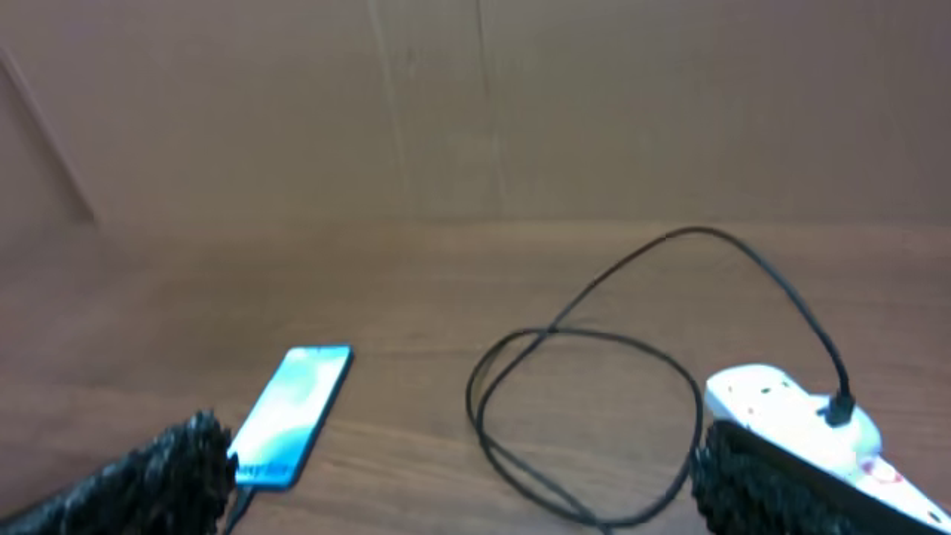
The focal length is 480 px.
Question: I need the approach-axis distance from the fingertips to the phone located at x=272, y=445. Roughly is fine. Use a full sentence.
Answer: Along the tool axis, the phone located at x=272, y=445 sits beyond the tool tip by 234 millimeters.

Question: Lateral offset, tool tip to the phone located at x=272, y=445? Roughly is fine. Use a full sentence.
Answer: Measured left/right from the fingertips, the phone located at x=272, y=445 sits 170 millimeters left.

